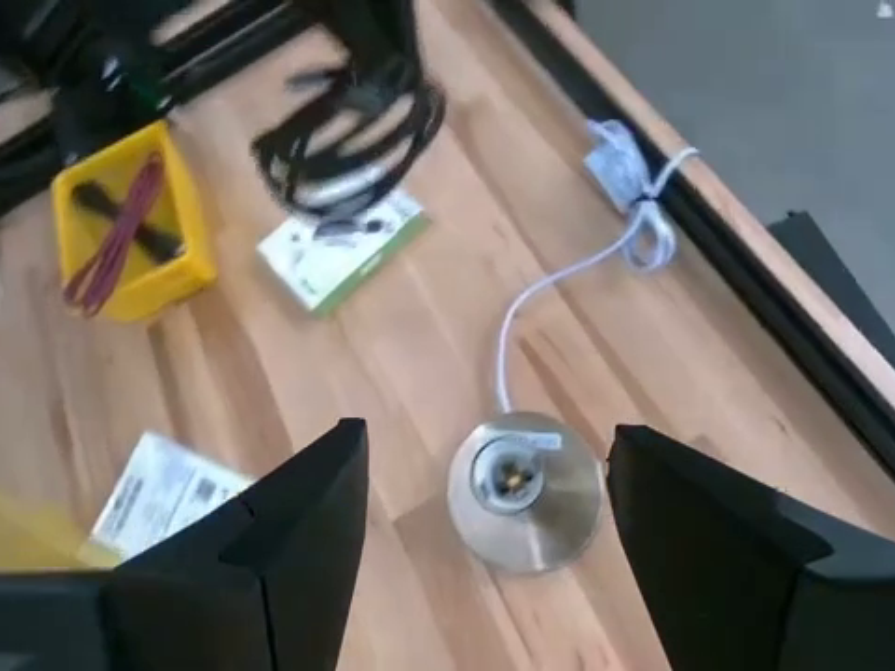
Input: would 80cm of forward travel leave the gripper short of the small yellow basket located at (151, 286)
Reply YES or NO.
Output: NO
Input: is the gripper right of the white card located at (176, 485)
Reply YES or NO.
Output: YES
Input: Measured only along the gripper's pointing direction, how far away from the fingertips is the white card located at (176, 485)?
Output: 28cm
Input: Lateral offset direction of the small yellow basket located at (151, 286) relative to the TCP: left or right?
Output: left
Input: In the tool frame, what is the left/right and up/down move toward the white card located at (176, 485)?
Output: left 20cm; down 20cm
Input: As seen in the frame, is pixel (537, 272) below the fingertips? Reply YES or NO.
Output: NO
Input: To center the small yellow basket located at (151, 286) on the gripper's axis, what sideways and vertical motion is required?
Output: left 24cm; down 7cm
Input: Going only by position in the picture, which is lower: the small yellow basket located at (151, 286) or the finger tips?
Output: the finger tips
